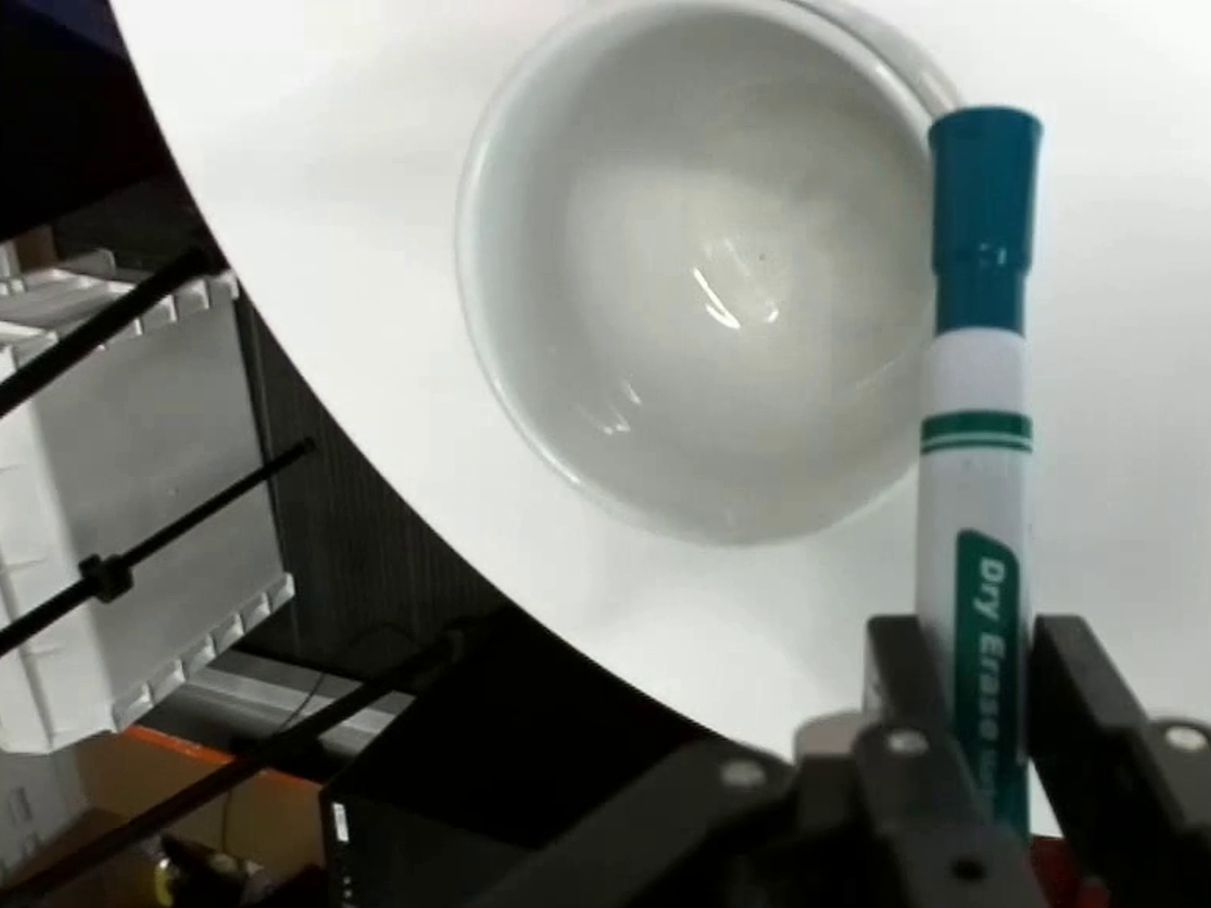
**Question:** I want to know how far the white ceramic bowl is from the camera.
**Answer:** 33.2 cm

